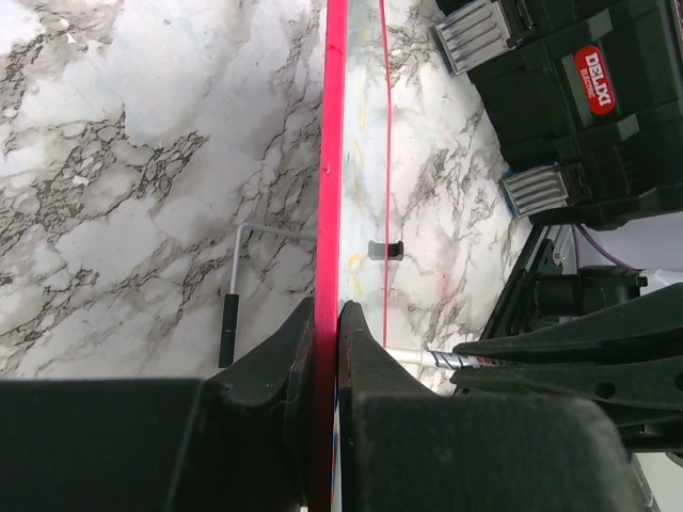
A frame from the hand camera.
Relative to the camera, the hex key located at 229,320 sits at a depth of 302 mm.
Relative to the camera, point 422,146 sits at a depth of 474 mm.
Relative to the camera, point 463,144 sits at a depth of 533 mm.
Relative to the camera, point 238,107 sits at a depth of 322 mm.
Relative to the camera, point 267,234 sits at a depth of 333 mm.
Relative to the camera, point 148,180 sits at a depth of 275 mm.
